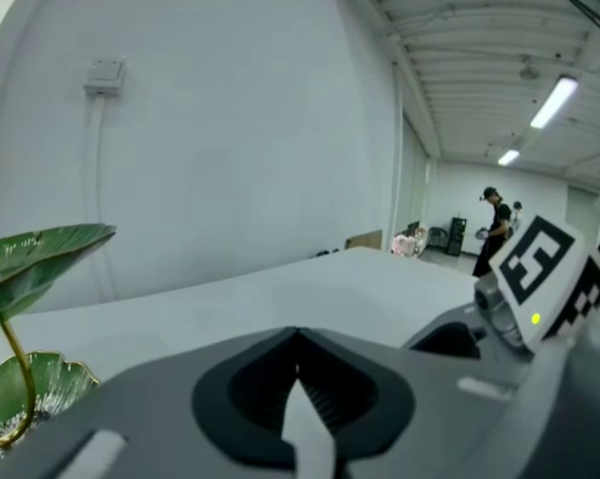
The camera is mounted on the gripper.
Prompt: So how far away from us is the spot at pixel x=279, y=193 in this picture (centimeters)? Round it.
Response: 64 cm

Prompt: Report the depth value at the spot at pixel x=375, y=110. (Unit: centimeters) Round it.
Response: 110 cm

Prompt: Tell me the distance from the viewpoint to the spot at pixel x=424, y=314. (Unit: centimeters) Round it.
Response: 31 cm

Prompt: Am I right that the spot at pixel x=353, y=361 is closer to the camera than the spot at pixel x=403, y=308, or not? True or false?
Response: true

